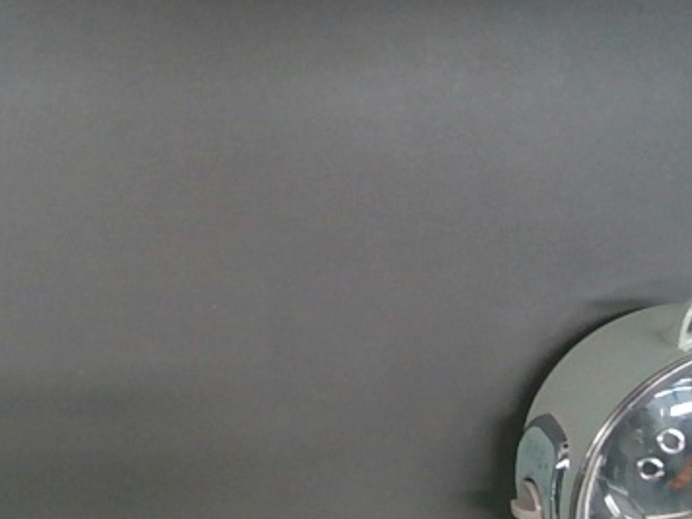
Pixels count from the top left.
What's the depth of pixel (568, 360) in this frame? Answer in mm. Approximately 590 mm
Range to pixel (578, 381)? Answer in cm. Approximately 55.3 cm
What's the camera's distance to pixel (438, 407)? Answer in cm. Approximately 61.9 cm
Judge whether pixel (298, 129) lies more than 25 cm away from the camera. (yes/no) Yes
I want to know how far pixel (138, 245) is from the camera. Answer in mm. Approximately 590 mm
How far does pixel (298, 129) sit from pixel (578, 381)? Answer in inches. Approximately 11.0 in
